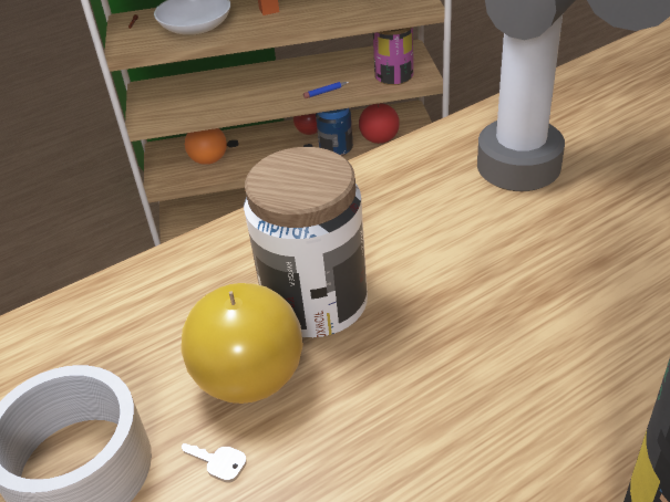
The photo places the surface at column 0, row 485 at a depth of 17.9 inches.
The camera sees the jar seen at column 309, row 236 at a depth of 20.1 inches.
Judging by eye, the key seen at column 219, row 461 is 19.9 inches from the camera.
